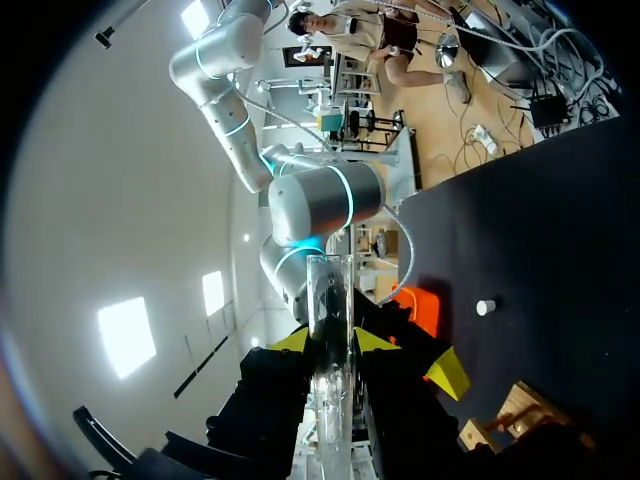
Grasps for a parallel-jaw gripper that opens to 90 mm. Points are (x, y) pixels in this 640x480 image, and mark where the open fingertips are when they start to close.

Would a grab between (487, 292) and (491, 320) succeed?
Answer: Yes

